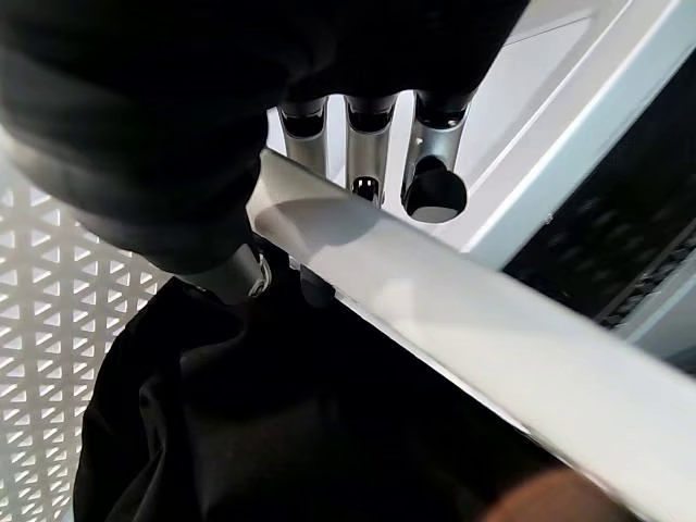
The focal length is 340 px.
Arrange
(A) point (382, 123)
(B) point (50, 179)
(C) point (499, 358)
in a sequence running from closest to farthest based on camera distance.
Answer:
(B) point (50, 179) < (C) point (499, 358) < (A) point (382, 123)

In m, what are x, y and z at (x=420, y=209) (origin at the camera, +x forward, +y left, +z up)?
(0.120, -0.031, 0.024)

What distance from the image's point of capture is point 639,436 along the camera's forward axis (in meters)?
0.062

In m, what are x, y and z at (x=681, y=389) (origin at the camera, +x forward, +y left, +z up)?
(0.061, -0.063, -0.020)

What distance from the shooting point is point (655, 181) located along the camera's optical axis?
0.174 metres

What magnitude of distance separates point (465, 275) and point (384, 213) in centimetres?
2.7

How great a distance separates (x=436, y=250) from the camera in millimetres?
86

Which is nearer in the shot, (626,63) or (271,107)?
(271,107)

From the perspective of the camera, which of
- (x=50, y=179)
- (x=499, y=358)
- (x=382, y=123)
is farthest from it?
(x=382, y=123)

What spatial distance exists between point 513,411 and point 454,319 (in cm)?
2.4

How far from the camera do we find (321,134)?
0.124 m

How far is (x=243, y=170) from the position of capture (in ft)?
0.185

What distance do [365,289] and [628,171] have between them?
170 millimetres

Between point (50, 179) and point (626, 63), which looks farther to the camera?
point (626, 63)

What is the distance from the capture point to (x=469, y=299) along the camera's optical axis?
0.259 feet

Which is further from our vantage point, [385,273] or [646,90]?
[646,90]

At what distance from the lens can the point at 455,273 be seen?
8.3 centimetres

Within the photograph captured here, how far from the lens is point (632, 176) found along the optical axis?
17.3 centimetres

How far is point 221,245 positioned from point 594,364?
0.078 m

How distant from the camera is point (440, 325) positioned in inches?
3.21

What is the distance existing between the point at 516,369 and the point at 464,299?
18mm

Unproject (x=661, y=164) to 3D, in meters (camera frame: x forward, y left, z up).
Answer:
(0.170, -0.165, 0.056)

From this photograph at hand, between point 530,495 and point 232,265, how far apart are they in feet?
0.447
